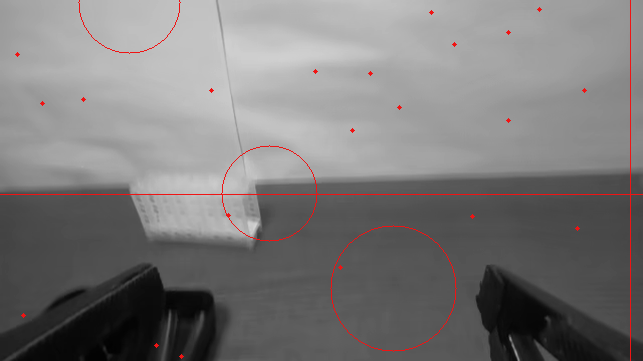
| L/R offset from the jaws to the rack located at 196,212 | 0.187 meters left. |
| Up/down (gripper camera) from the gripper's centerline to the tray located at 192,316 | Down. |
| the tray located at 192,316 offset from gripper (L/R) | 0.147 meters left. |
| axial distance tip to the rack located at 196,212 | 0.328 meters. |
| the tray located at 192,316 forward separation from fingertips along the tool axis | 0.177 meters. |
